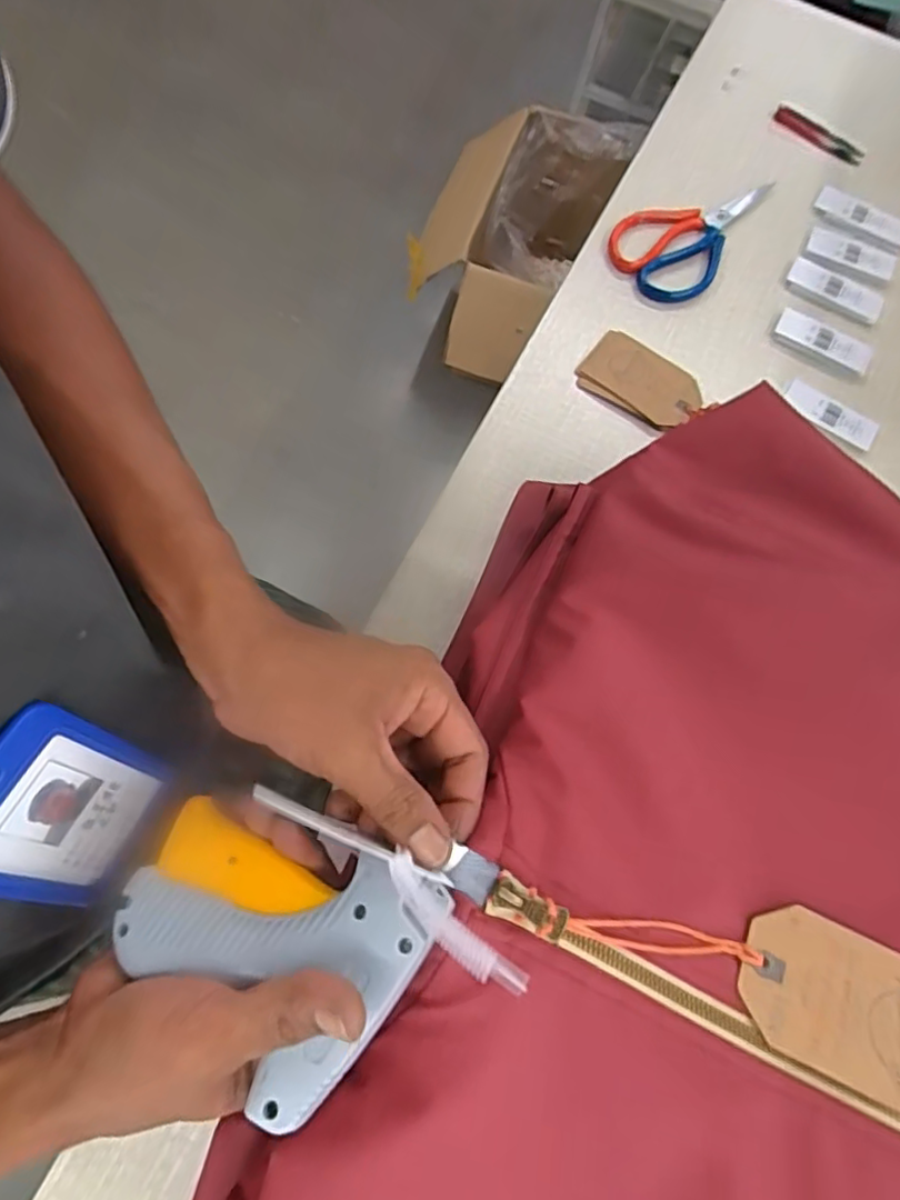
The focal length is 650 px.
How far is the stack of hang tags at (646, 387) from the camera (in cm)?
56.9
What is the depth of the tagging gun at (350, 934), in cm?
25.3
